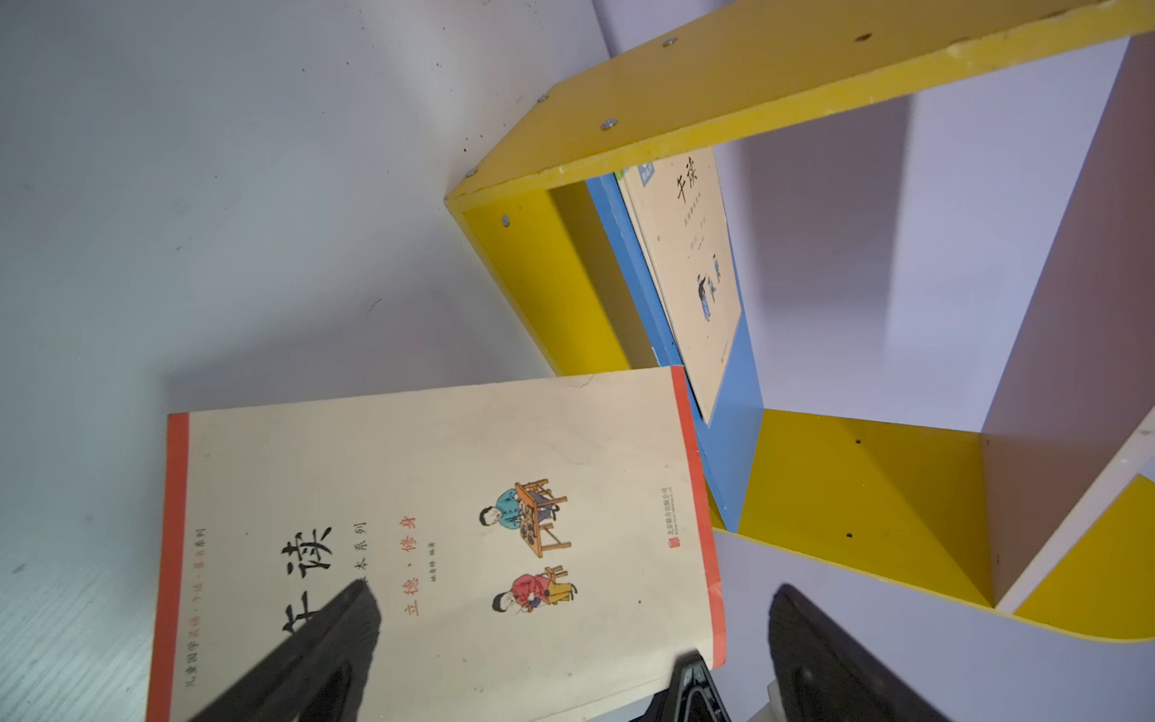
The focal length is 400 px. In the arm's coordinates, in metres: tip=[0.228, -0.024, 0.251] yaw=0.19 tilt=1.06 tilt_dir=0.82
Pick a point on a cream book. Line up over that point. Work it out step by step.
Cream book: pixel (511, 507)
Spot straight below the gripper: (306, 509)
Gap right in the image ≈ 0.071 m
Gap up in the image ≈ -0.007 m
Image right, in the arm's axes = (cos(yaw), sin(yaw)) = (cos(0.19), sin(0.19)) = (0.982, 0.189)
Image up, in the arm's axes = (-sin(yaw), cos(yaw)) = (-0.189, 0.982)
Move = gap right × image right + gap up × image up = 0.071 × (0.982, 0.189) + (-0.007) × (-0.189, 0.982) = (0.071, 0.007) m
Target = tip + move = (0.228, -0.024) + (0.071, 0.007) = (0.299, -0.017) m
Distance to move = √(0.071² + 0.007²) = 0.071 m
Lined up before moving (within 0.02 m)? 0.071 ≥ 0.02, so no
